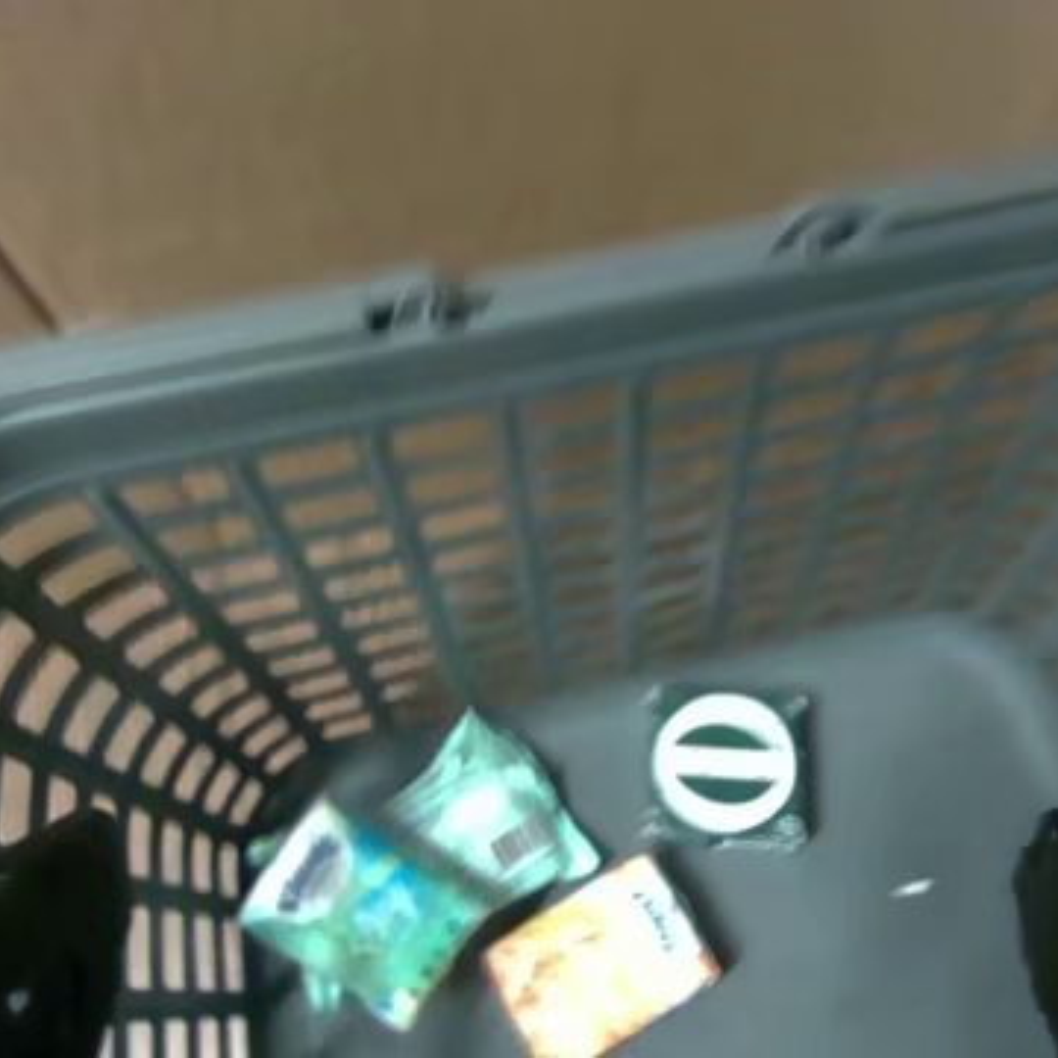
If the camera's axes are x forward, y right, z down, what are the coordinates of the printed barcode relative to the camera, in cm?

(38.5, -1.5, 12.3)

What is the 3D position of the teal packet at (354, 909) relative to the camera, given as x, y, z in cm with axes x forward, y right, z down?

(34.2, -7.6, 13.6)

